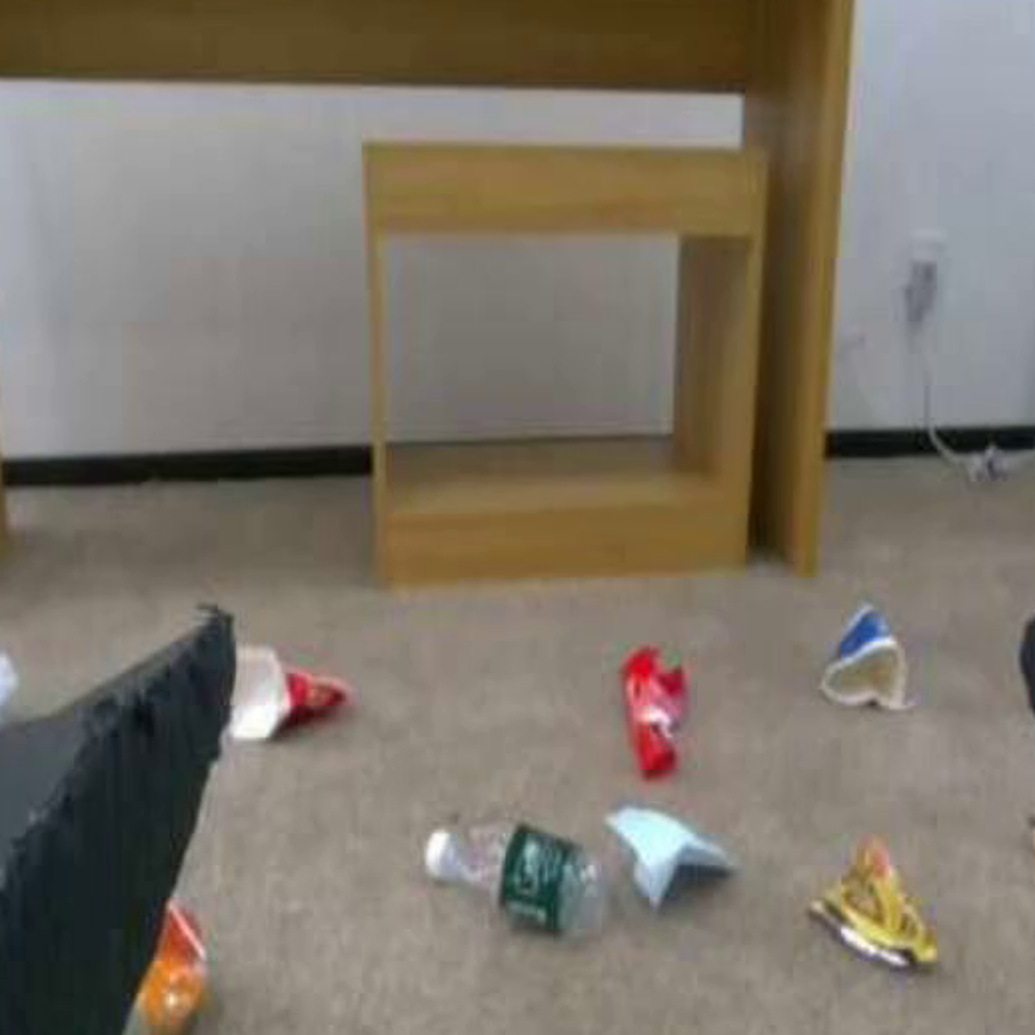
Question: Can you tell how far the red wrapper near column 656, row 690 is from the camera? I need it in cm. Digits only.
Answer: 110.4

Question: need distance the bottle near column 544, row 880 to the red wrapper near column 656, row 690
I need it in cm. Digits only.
Answer: 36.2

Question: distance from camera to the bottle near column 544, row 880? I need it in cm. Digits only.
Answer: 78.3

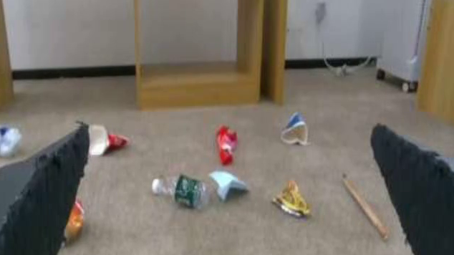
Question: Can you tell how far the bottle near column 187, row 191 is from the camera? I need it in cm. Digits only.
Answer: 90.5

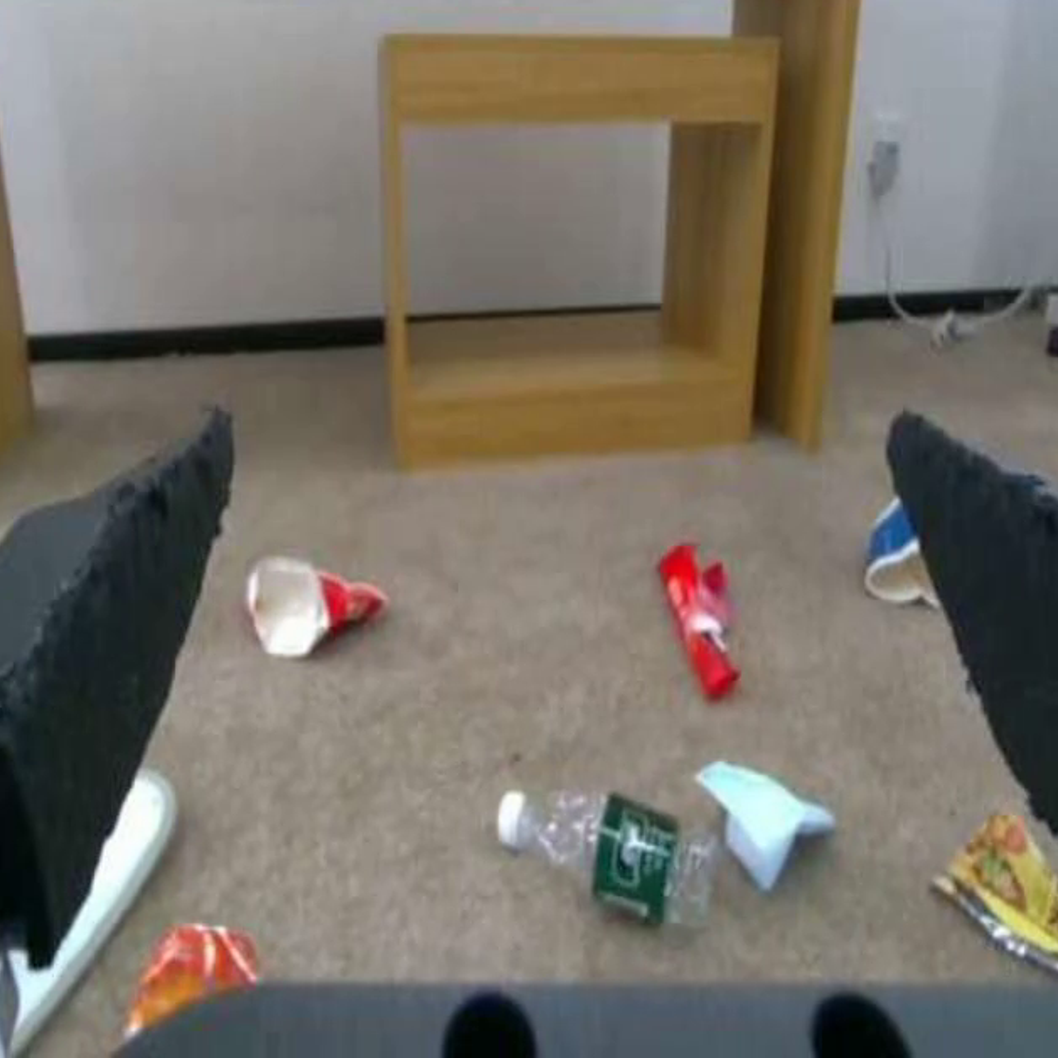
Question: Can you tell how far the bottle near column 647, row 870 is from the camera? I need it in cm. Digits only.
Answer: 57.6

